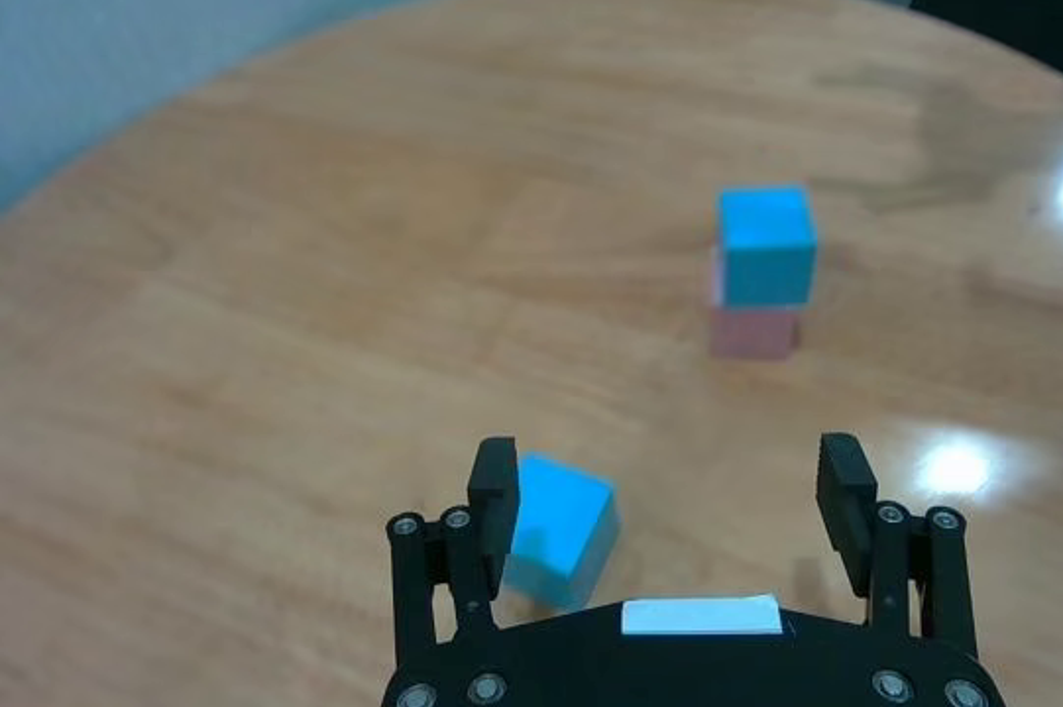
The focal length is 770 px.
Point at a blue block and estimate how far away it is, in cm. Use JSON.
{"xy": [570, 523], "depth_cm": 21.8}
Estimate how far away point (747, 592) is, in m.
0.231
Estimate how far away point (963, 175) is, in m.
0.361
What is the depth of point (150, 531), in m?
0.256
